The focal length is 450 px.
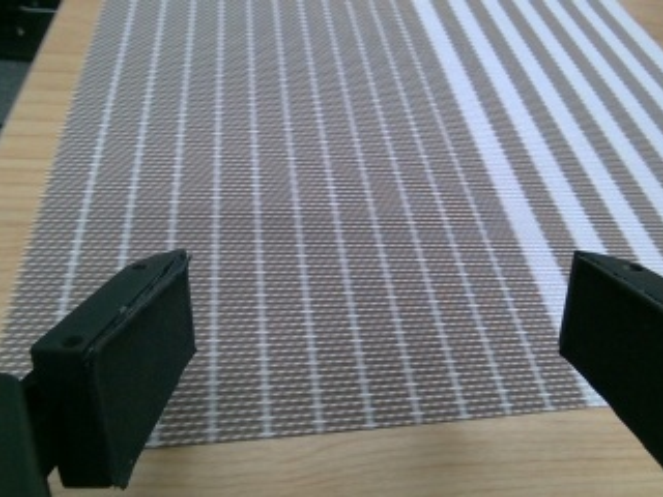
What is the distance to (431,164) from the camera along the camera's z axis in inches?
6.76

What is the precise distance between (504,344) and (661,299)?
6.4cm

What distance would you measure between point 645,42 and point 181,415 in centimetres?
31.4

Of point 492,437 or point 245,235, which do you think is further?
point 245,235

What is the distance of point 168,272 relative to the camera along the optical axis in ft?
0.27

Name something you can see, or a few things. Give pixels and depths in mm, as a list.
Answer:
- woven placemat [334,187]: 157 mm

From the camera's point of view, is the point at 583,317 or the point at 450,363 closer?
the point at 583,317

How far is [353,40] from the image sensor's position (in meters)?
0.21

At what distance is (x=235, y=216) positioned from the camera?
5.68 inches

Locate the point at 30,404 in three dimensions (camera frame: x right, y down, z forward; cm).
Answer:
(-4.1, 2.1, 6.1)

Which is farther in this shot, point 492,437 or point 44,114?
point 44,114

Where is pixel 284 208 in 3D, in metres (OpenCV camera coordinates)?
(-0.015, -0.013, 0.149)

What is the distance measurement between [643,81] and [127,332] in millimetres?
276

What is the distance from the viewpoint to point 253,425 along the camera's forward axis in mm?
109

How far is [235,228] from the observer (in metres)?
0.14

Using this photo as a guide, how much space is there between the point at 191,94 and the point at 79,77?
0.139ft

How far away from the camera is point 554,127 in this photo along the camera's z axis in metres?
0.20

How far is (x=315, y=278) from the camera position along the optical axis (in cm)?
13.6
